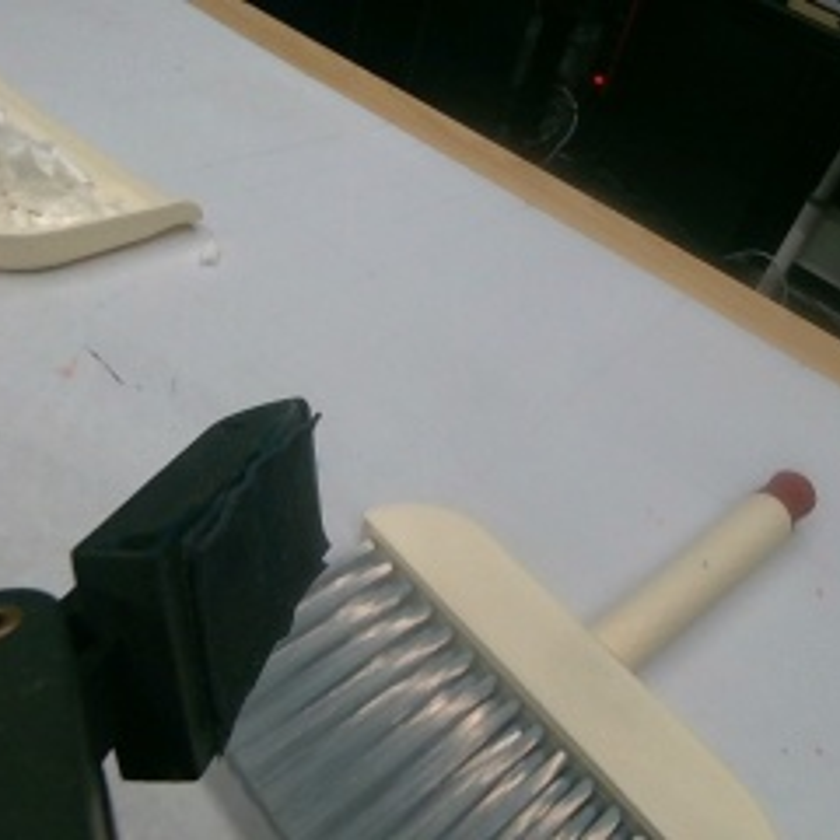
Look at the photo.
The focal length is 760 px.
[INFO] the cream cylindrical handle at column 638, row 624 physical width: 0.021 m
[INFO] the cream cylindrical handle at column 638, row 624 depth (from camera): 0.245 m
